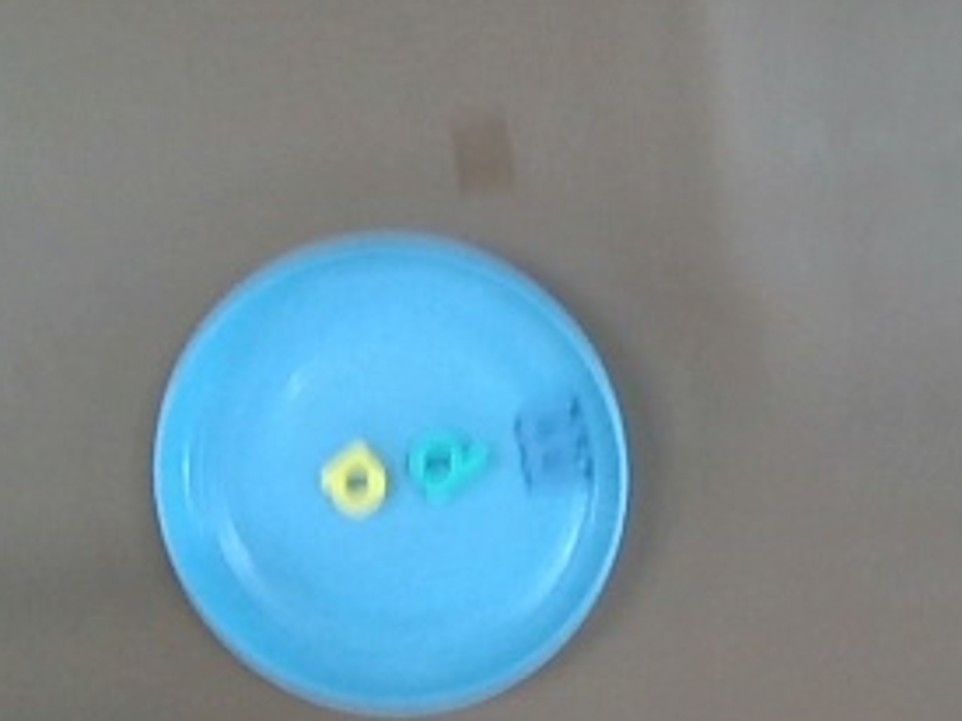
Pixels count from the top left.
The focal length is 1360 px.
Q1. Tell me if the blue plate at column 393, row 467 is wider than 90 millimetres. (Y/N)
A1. Y

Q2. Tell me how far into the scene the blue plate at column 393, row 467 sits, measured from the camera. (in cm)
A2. 58.3

